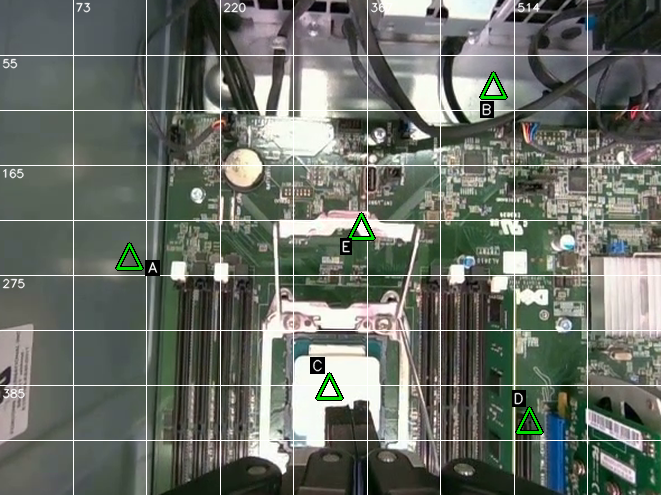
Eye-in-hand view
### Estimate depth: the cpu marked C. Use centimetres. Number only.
22

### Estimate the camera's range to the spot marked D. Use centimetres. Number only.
22

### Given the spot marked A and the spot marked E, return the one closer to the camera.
spot marked A

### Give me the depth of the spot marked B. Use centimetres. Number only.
26

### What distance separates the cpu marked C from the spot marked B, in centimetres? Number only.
19

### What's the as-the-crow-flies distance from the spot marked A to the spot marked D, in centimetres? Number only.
21

